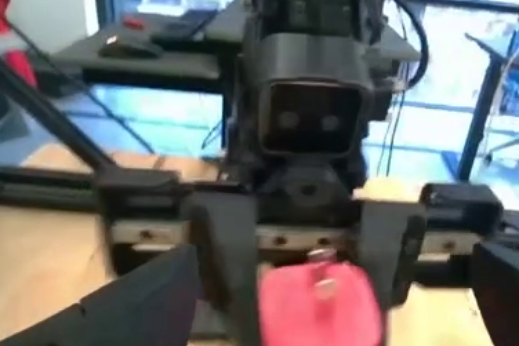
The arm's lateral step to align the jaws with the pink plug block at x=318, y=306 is 0.006 m left.
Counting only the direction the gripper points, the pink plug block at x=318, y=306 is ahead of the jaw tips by 0.006 m.
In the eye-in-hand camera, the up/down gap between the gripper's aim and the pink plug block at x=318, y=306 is 0.019 m down.
